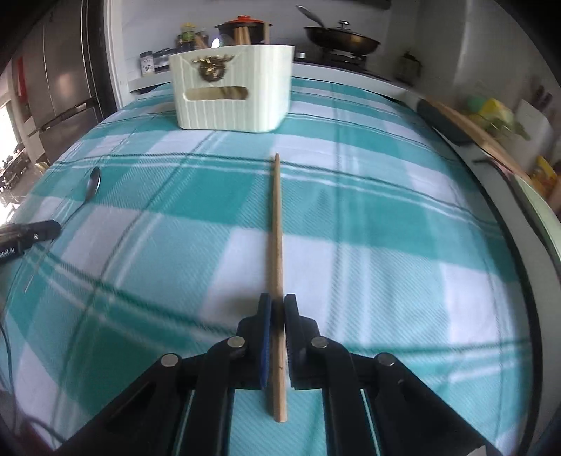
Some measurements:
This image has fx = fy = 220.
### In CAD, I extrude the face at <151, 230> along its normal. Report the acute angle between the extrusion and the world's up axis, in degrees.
0

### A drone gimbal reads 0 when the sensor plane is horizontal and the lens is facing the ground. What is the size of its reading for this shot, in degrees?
40

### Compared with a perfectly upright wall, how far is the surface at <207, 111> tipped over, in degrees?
0

